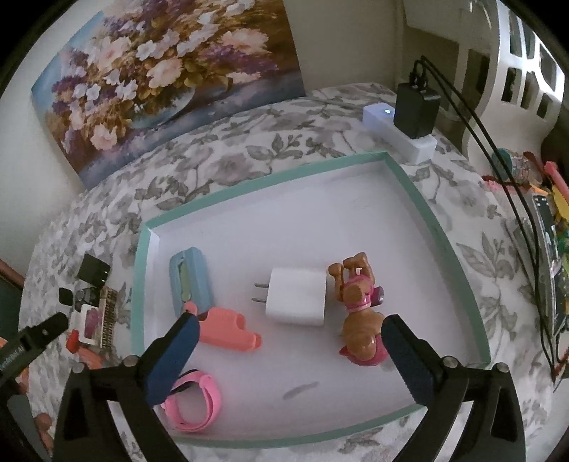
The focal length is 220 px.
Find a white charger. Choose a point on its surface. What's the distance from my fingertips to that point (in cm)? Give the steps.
Where the fingertips would meet: pixel (290, 310), depth ≈ 12.9 cm
White charger: pixel (298, 302), depth ≈ 14.8 cm
Ahead = object depth - fingertip depth = 14.8 - 12.9 = 1.9 cm
Right of the fingertips ≈ 0.6 cm
Down from the fingertips ≈ -0.1 cm
Straight-line distance = sqrt(ahead^2 + right^2 + down^2) = sqrt(1.9^2 + 0.6^2 + (-0.1)^2) = 2.0 cm
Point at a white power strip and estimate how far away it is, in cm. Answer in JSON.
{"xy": [398, 133], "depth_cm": 22.2}
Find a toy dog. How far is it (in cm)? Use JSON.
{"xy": [359, 320], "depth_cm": 12.8}
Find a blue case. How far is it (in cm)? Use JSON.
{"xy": [191, 281], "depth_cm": 18.2}
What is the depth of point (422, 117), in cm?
17.9
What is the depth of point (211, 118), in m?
0.352
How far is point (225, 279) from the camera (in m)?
0.195
